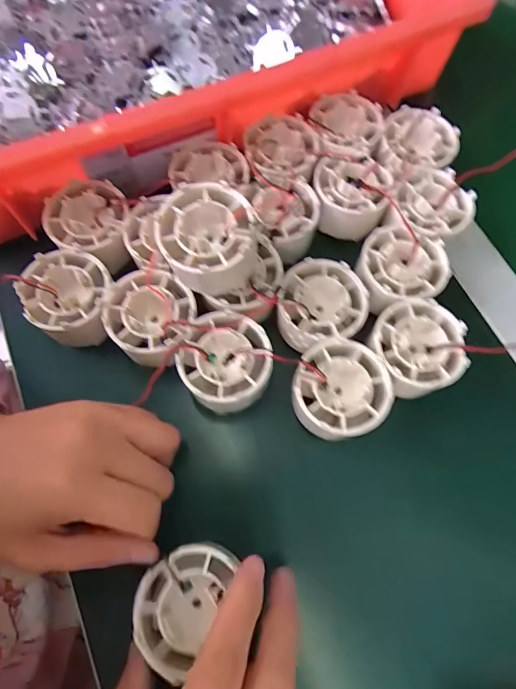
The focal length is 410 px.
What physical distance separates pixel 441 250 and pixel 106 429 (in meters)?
0.220

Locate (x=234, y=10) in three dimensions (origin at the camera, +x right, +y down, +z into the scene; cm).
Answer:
(-2.1, -29.7, 36.3)

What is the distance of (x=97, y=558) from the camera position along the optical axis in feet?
0.630

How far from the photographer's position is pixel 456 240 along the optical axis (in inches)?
10.67

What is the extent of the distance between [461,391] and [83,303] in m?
0.239

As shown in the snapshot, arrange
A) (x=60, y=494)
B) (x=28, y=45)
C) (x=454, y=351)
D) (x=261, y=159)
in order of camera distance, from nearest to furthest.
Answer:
(x=60, y=494), (x=454, y=351), (x=261, y=159), (x=28, y=45)

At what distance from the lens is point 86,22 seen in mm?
366

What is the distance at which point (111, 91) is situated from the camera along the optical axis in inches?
12.84

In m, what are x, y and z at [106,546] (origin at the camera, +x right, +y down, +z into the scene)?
(-0.072, 0.095, 0.193)

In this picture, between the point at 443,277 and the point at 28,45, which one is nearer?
the point at 443,277

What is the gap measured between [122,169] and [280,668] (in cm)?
29.5

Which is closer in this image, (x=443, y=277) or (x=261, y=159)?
(x=443, y=277)

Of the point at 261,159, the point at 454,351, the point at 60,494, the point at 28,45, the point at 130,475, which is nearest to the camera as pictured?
the point at 60,494

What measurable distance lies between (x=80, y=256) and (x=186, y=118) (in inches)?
4.19

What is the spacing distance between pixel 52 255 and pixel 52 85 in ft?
0.564

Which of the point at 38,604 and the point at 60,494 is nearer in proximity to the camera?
the point at 60,494

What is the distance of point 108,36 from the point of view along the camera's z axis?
355 millimetres

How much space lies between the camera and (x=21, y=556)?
0.180m

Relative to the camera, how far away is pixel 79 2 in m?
0.374

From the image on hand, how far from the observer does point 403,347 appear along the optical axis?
9.11 inches

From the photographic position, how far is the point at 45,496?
0.171m

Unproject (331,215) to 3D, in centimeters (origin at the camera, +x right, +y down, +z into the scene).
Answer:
(4.9, -8.5, 27.0)

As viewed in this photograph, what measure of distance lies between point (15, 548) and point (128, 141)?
0.738 feet
